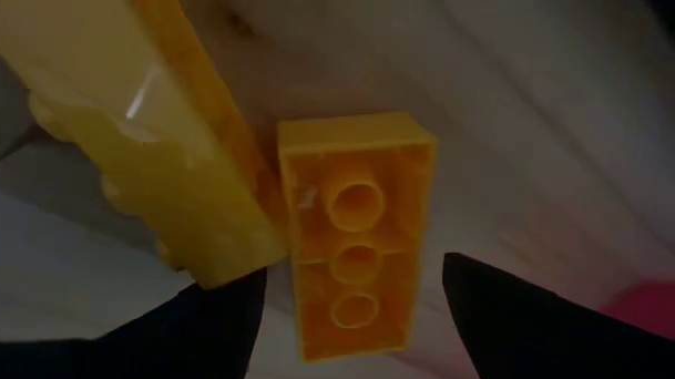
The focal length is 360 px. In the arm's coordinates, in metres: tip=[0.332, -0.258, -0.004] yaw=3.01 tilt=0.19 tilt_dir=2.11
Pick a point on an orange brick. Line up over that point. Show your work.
Orange brick: pixel (354, 238)
Where the gripper would land: (358, 262)
Offset right in the picture ≈ -0.006 m
Offset up in the picture ≈ 0.023 m
Picture right, in the arm's axes = (cos(yaw), sin(yaw)) = (cos(3.01), sin(3.01)) = (-0.991, 0.131)
Picture up, in the arm's axes = (-sin(yaw), cos(yaw)) = (-0.131, -0.991)
Move = offset right · picture right + offset up · picture up = -0.006 · (-0.991, 0.131) + 0.023 · (-0.131, -0.991) = (0.003, -0.024) m
Target = tip + move = (0.332, -0.258) + (0.003, -0.024) = (0.335, -0.282) m
Length of the move = √(0.003² + (-0.024)²) = 0.024 m
Already lined up (within 0.02 m)? 0.024 ≥ 0.02, so no
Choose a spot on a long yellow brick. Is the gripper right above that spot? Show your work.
Long yellow brick: pixel (187, 166)
Where the gripper would land: (358, 262)
Offset right in the picture ≈ -0.036 m
Offset up in the picture ≈ 0.046 m
Picture right, in the arm's axes = (cos(yaw), sin(yaw)) = (cos(3.01), sin(3.01)) = (-0.991, 0.131)
Picture up, in the arm's axes = (-sin(yaw), cos(yaw)) = (-0.131, -0.991)
Move = offset right · picture right + offset up · picture up = -0.036 · (-0.991, 0.131) + 0.046 · (-0.131, -0.991) = (0.030, -0.050) m
Target = tip + move = (0.332, -0.258) + (0.030, -0.050) = (0.362, -0.308) m
Length of the move = √(0.030² + (-0.050)²) = 0.058 m
Lined up (within 0.02 m)? 0.058 ≥ 0.02, so no
